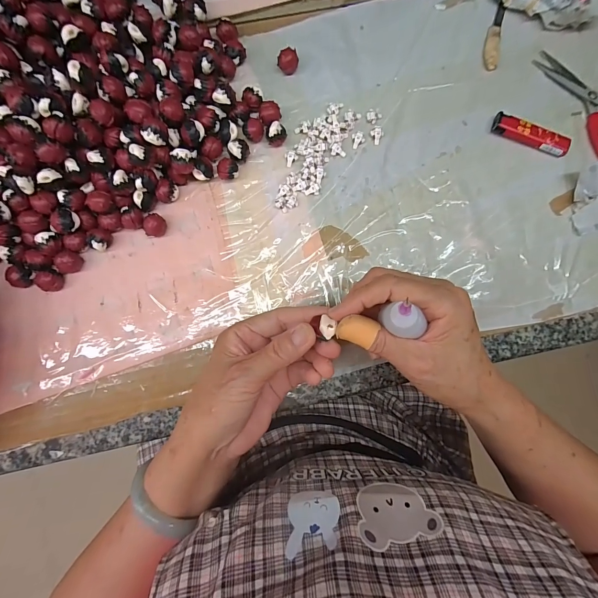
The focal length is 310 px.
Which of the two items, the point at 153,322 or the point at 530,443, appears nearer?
the point at 530,443

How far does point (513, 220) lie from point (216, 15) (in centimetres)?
35.0

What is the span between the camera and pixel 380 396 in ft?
1.230

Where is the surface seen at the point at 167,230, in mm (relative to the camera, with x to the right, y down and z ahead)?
(-123, -64, 291)

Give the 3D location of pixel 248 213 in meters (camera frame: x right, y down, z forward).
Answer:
(-0.048, -0.081, 0.295)

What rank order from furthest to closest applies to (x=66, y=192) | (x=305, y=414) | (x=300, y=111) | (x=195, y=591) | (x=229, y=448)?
(x=305, y=414) → (x=300, y=111) → (x=66, y=192) → (x=229, y=448) → (x=195, y=591)

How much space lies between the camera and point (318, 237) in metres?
0.297

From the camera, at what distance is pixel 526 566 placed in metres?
0.172

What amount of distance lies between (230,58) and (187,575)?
1.317 feet

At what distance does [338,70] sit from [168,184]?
0.680ft

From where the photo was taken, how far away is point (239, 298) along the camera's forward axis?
0.287 metres

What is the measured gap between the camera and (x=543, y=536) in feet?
0.634

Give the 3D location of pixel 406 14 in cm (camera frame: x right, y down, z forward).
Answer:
(11.2, -29.7, 32.4)

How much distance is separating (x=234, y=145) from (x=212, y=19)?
0.134 metres

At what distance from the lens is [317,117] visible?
307mm

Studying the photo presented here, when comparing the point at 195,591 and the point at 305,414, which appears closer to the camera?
the point at 195,591

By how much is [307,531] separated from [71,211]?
30.1cm

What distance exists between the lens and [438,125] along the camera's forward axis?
1.035ft

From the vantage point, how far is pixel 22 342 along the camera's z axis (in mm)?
278

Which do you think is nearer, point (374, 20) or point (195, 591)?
point (195, 591)

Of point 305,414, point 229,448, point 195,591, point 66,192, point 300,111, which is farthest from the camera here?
point 305,414

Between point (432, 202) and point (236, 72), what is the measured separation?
0.234 metres

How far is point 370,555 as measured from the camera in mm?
170
